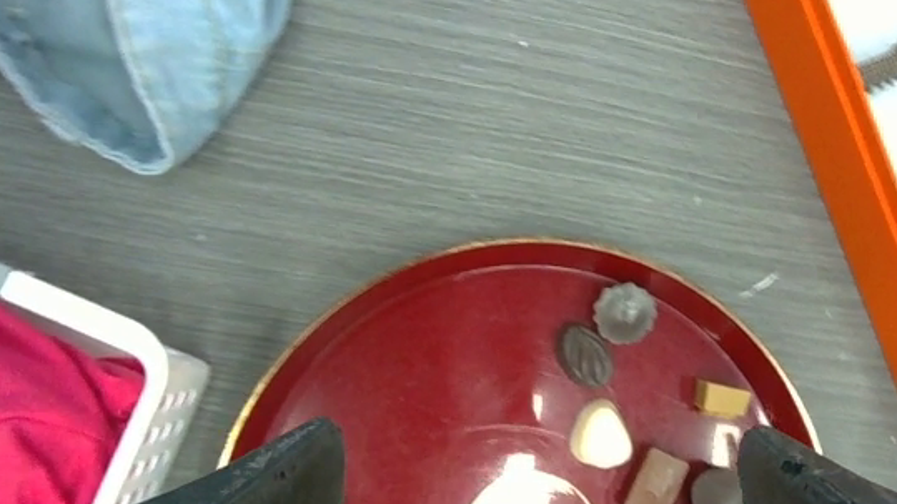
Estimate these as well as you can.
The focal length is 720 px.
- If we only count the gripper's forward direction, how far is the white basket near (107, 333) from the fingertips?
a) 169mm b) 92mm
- b
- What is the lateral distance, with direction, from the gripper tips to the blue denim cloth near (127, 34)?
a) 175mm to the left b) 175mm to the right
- a
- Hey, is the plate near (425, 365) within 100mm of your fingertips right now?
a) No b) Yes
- a
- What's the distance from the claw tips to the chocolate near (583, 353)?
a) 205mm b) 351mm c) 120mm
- a
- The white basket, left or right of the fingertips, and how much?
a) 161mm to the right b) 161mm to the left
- b
